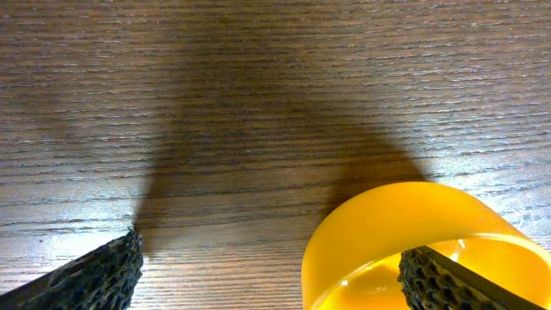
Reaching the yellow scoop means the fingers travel 1.4 inches to the right, 0.9 inches up and 0.4 inches back.
